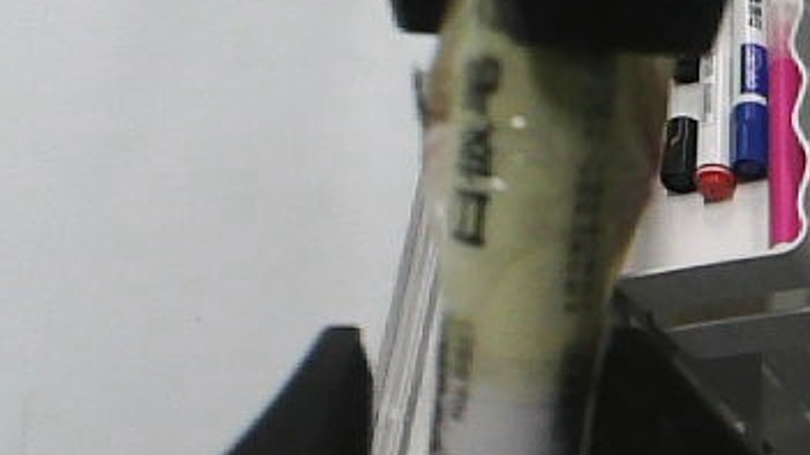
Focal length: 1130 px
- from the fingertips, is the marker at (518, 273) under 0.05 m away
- Yes
